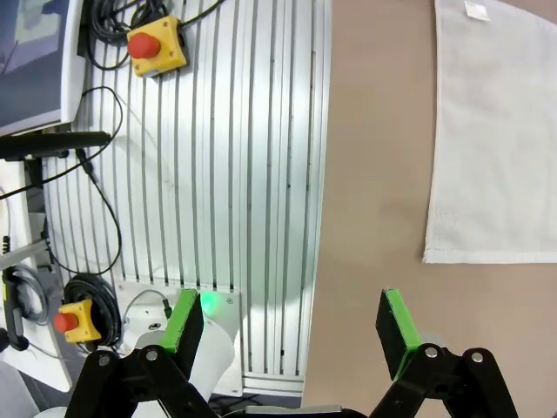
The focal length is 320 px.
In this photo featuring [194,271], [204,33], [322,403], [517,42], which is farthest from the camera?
[194,271]

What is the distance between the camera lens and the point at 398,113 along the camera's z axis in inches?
12.11

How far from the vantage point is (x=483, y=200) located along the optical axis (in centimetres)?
31.9

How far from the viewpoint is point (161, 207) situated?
0.500 meters

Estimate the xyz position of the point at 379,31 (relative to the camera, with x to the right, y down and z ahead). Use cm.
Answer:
(10.6, -19.8, 28.8)

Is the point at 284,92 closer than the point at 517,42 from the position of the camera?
No

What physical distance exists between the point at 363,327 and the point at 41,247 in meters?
0.615

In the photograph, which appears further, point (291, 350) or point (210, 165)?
point (291, 350)

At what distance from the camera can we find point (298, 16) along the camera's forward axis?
41.3 cm

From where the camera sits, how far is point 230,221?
49.3cm

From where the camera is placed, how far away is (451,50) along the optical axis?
0.284m

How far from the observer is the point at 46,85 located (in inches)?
16.01

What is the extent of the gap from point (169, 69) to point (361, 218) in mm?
349

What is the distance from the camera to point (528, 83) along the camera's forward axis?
279 millimetres

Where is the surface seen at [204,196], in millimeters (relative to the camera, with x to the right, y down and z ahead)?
(-120, -31, 487)

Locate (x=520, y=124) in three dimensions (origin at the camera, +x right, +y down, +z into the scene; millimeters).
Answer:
(292, -112, 293)

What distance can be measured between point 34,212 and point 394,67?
2.213 feet

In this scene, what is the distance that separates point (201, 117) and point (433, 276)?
0.397m

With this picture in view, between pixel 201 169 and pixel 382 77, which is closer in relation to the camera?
pixel 382 77

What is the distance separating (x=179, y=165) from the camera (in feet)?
1.578

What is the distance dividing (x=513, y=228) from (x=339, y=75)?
0.283 metres

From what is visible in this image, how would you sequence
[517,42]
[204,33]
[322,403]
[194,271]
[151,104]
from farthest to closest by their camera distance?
[194,271] > [151,104] > [204,33] > [322,403] > [517,42]

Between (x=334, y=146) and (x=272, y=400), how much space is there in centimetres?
52.9
